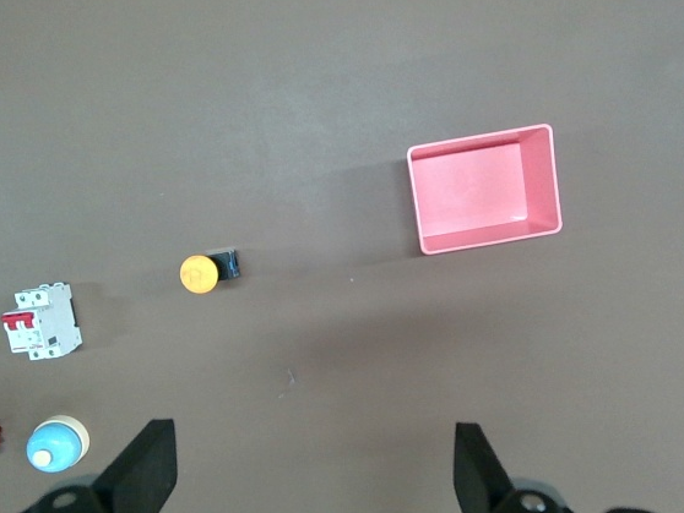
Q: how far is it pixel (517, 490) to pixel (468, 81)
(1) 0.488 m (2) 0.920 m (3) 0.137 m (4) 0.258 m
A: (1) 0.488 m
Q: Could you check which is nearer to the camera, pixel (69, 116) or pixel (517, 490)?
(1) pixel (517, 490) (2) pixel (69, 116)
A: (1) pixel (517, 490)
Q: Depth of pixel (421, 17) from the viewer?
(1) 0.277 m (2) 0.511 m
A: (2) 0.511 m
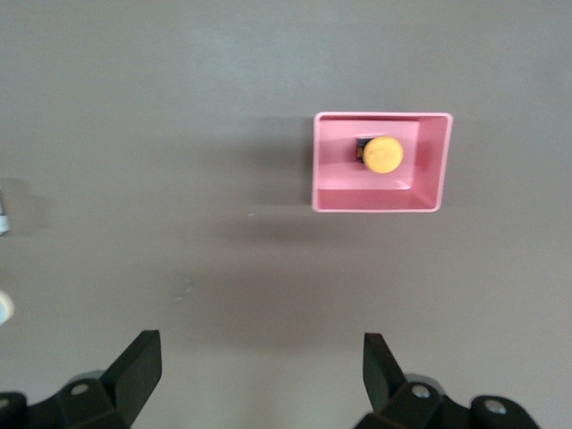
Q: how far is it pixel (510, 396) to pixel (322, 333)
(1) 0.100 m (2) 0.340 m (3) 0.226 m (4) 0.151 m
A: (2) 0.340 m
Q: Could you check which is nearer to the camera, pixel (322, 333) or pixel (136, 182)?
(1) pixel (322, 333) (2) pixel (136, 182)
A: (2) pixel (136, 182)
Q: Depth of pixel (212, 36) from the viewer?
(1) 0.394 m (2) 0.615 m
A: (1) 0.394 m
